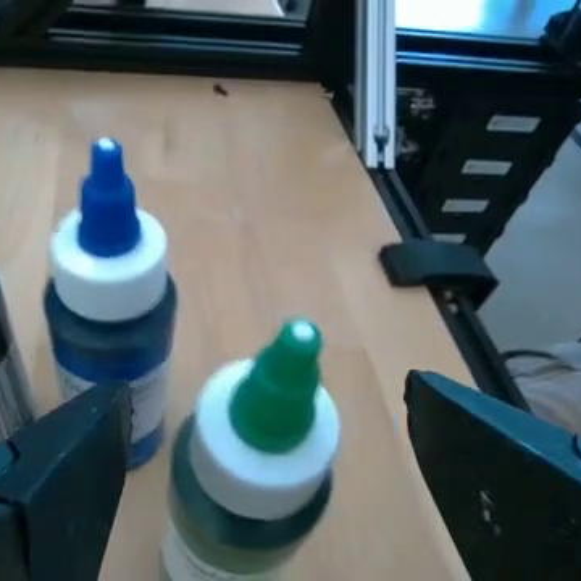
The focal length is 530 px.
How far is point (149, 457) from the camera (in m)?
0.18
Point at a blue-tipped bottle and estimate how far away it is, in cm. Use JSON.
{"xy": [112, 275], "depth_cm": 11.3}
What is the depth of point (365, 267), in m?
0.26
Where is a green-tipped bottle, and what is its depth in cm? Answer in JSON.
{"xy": [262, 436], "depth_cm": 8.8}
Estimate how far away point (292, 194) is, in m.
0.29
